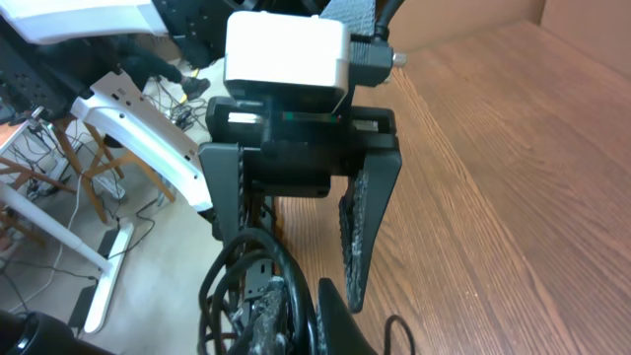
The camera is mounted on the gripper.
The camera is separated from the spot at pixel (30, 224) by 238.8 centimetres.
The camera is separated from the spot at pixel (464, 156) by 60.3 centimetres.
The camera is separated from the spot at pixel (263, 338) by 6.0 centimetres.
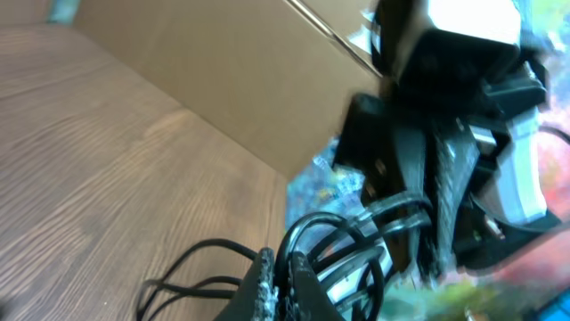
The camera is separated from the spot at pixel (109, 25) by 80.9 centimetres.
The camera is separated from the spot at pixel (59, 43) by 72.8 centimetres.
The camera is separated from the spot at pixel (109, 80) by 75.4 centimetres.
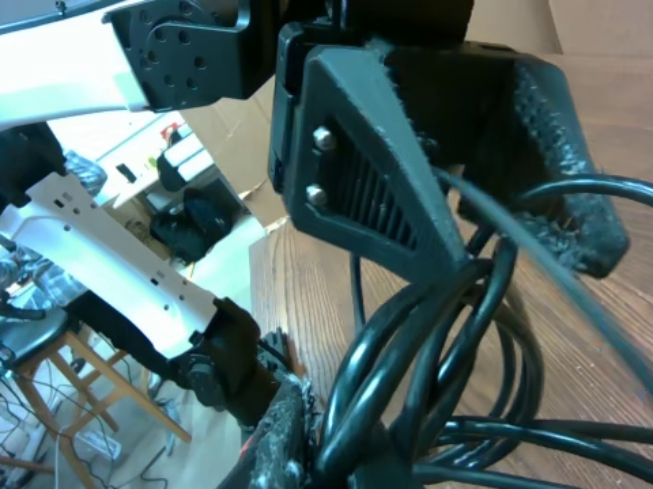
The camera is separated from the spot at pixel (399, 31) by 16.7 centimetres.
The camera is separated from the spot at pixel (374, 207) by 12.9 centimetres.
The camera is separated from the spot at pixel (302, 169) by 14.3 centimetres.
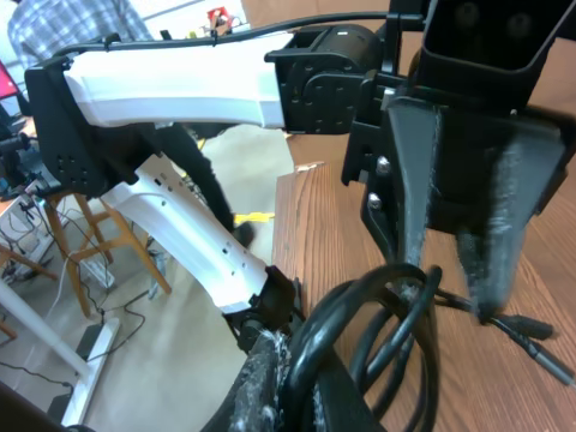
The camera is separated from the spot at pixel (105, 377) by 189.9 centimetres.
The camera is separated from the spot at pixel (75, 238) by 265.3 centimetres.
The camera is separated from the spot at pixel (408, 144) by 15.2 centimetres.
